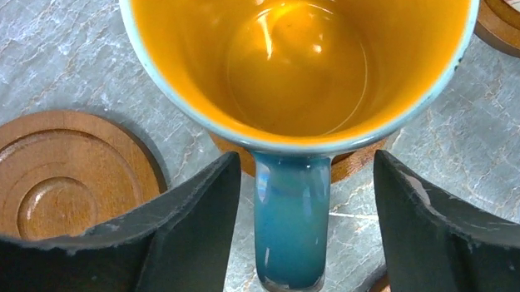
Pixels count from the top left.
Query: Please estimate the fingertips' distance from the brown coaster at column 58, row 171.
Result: approximately 5.3 in
